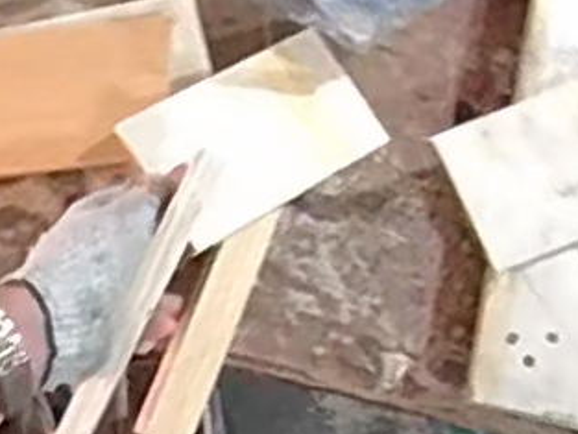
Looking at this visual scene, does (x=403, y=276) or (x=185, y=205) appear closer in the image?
(x=185, y=205)

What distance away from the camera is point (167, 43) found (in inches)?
26.72

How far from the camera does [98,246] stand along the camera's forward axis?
0.56 meters

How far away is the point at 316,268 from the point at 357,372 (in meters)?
0.07

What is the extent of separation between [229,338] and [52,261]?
14.5 centimetres

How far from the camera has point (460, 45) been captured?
0.73m

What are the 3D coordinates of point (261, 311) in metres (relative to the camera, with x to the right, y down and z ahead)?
(-0.017, 0.057, 0.671)

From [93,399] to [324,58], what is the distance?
10.28 inches

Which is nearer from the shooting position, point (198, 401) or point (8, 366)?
point (8, 366)

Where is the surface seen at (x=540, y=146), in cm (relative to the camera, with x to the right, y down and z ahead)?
(14.8, -4.2, 66.5)

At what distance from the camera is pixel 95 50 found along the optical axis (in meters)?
0.67

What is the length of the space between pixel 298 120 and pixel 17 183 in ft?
0.60

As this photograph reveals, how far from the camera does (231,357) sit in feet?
2.19

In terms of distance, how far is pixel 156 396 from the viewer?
62.9 cm

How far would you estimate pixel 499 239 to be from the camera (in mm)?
656

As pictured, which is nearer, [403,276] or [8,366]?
[8,366]

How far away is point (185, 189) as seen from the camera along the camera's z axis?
58.7 centimetres

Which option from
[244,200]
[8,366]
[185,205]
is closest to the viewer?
[8,366]

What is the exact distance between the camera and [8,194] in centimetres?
69.0

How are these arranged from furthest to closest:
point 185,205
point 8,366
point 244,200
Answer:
point 244,200 > point 185,205 > point 8,366

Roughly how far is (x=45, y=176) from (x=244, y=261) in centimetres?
13.9

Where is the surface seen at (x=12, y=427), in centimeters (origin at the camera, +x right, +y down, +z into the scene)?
(-32.4, 24.7, 128.0)

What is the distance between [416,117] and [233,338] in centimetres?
18.8
